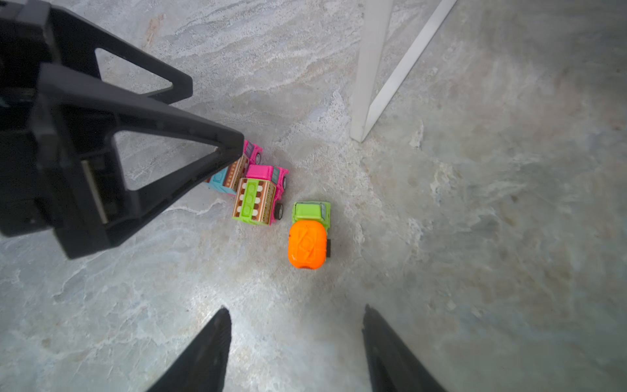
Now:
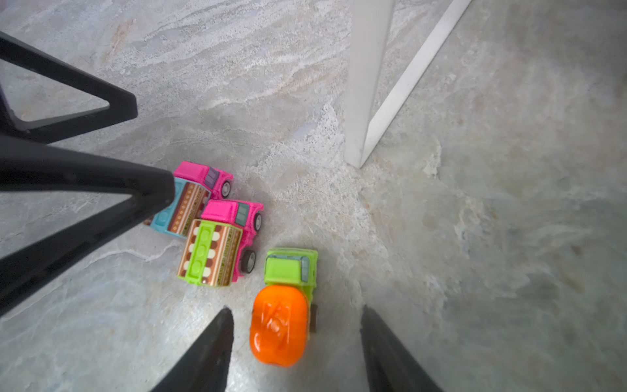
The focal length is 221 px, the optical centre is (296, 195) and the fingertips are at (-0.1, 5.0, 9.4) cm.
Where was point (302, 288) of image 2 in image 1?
[322, 222]
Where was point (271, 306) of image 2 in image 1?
[303, 232]
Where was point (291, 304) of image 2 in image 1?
[316, 230]
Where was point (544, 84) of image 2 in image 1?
[504, 76]
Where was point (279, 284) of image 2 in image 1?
[306, 219]
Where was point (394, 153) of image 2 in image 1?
[388, 130]
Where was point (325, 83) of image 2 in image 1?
[334, 74]
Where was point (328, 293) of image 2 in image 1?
[337, 233]
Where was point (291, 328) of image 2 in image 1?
[316, 245]
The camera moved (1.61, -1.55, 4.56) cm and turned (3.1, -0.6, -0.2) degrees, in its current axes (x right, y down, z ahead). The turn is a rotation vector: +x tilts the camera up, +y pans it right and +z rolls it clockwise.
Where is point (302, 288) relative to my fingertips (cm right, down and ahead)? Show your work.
Same point in image 1: (322, 222)
Lens distortion: small, but non-square pixels can throw off triangulation
Depth ≈ 10.8 cm
Right of the camera ≈ 0.3 cm
Down from the camera ≈ 4.3 cm
From the fingertips = (right, down, depth) - fingertips = (0.3, 4.3, 10.8) - (-0.1, 5.0, 9.4) = (0.4, -0.7, 1.4) cm
Between the fingers? no
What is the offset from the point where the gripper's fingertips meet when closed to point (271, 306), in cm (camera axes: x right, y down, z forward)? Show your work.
Same point in image 1: (303, 232)
Lens distortion: small
With the camera's turn undone = (303, 232) rotated by (-3.1, 0.6, 0.2) degrees = (305, 244)
Shift in y = 244 - 306 = -62 px
Pixels from centre = 244 - 195 = 49 px
Depth = (focal length · move down - pixels from centre · move ahead) / shift = (221 · (-1.55) - 49 · 4.56) / (-62) = (-342.55 - 223.44) / (-62) = -565.99 / (-62) = 9.1 cm
Right of the camera ≈ -1.0 cm
Down from the camera ≈ 4.3 cm
From the fingertips = (right, down, depth) - fingertips = (-1.0, 4.3, 9.1) - (-0.1, 5.0, 9.4) = (-0.9, -0.7, -0.3) cm
Between the fingers? yes
